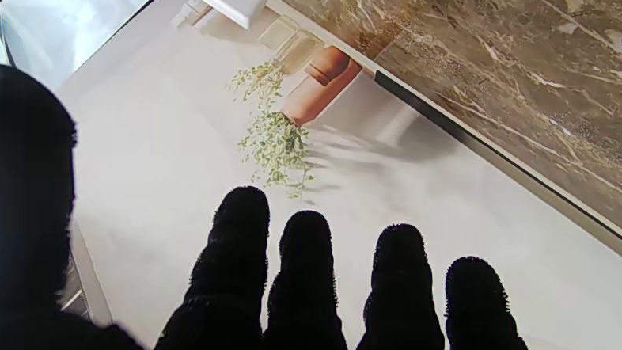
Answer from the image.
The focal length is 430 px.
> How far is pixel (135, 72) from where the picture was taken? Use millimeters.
1050 mm
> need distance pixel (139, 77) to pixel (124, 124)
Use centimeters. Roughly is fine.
13 cm
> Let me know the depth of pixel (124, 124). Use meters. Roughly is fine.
0.99 m
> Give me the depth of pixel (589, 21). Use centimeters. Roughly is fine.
25 cm
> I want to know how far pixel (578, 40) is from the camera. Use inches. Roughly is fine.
11 in
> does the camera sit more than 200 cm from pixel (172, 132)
no
